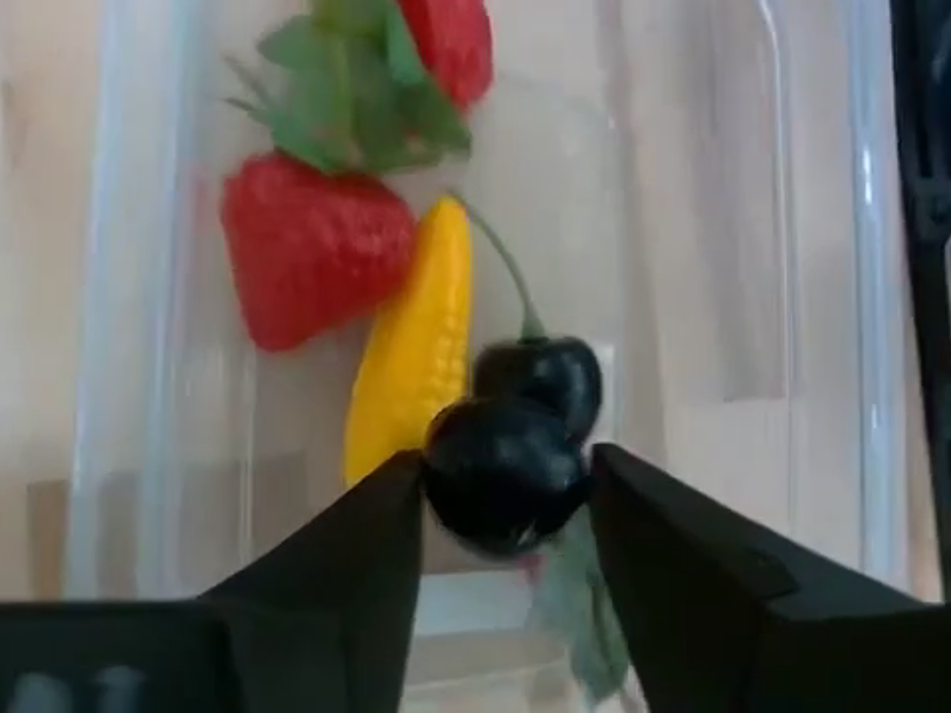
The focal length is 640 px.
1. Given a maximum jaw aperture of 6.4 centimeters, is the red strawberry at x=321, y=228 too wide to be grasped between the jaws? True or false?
False.
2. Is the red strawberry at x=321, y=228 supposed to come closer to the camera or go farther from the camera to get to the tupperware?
Farther.
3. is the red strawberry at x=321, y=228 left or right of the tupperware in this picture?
Left.
